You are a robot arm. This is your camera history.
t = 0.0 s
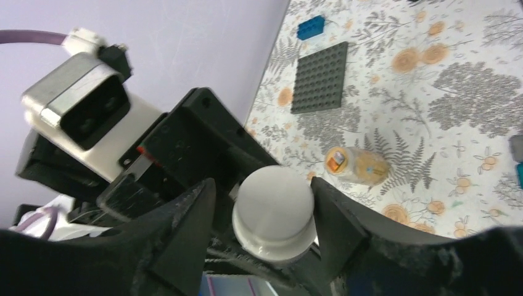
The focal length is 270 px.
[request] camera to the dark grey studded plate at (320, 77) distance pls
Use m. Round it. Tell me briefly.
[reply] Roughly 0.53 meters from the viewpoint.
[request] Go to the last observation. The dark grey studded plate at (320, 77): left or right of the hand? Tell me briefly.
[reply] Right, that's it.
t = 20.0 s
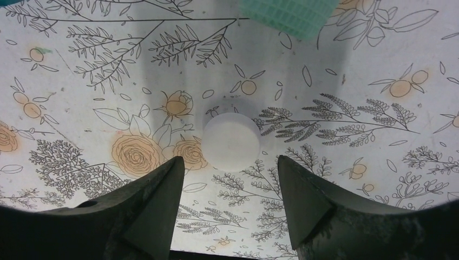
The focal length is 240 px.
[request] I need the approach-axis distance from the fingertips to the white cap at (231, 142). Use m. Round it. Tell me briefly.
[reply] 0.01 meters or so.
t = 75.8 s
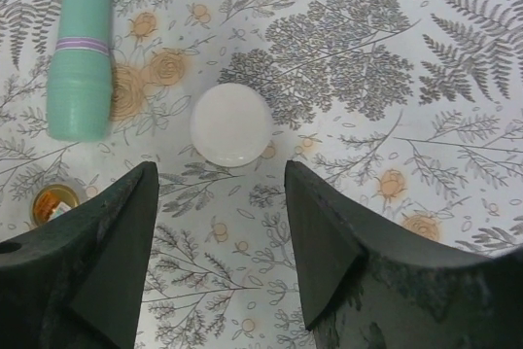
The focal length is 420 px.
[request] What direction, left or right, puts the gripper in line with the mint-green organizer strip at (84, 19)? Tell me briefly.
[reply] Left, I think.
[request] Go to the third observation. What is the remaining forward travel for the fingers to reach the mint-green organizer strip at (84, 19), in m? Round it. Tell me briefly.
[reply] About 0.16 meters.
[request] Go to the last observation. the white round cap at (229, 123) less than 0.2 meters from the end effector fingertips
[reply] yes
